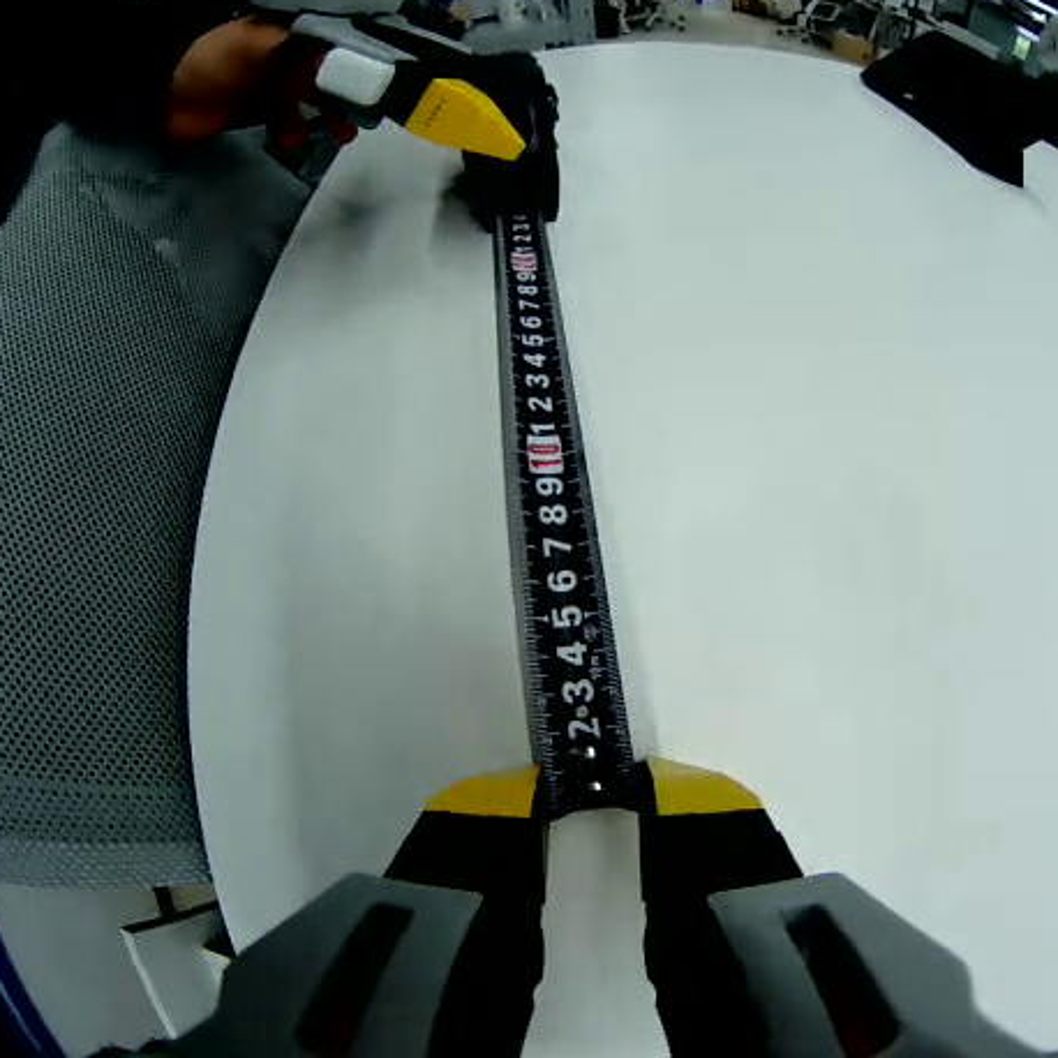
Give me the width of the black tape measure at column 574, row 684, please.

2.3 cm

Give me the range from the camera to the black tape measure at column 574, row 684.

12.1 cm

